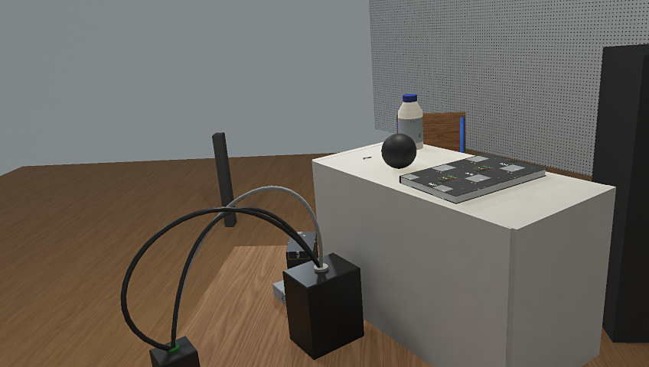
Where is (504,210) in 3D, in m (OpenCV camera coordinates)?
(0.262, 0.039, 0.764)

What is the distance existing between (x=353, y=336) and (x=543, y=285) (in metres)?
0.38

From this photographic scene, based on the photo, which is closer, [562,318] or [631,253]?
[562,318]

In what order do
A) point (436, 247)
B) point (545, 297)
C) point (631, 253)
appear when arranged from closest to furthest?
point (545, 297)
point (436, 247)
point (631, 253)

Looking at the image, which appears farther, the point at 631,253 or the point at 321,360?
the point at 631,253

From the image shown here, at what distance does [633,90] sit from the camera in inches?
80.69

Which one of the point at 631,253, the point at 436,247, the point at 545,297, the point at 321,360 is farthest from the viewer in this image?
the point at 631,253

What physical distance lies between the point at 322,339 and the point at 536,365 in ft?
1.19

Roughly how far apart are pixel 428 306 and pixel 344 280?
158 millimetres

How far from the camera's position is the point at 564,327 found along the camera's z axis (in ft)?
2.71

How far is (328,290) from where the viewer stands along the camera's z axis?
3.085ft

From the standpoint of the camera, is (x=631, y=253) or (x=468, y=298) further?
(x=631, y=253)

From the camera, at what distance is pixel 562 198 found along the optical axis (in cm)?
79.3

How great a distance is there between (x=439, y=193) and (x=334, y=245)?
13.30 inches

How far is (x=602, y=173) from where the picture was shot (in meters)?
2.38

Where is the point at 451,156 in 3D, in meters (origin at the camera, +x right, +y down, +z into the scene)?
(0.254, -0.054, 1.054)

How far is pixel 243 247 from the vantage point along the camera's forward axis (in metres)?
1.46

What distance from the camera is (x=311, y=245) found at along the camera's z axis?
126.5 cm

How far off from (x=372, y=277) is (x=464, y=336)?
232 millimetres

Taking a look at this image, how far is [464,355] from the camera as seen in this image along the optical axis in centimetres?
84.1

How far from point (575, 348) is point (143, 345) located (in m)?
2.23

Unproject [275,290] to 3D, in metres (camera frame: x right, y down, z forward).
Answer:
(-0.111, 0.241, 1.180)

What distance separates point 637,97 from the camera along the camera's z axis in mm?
2013
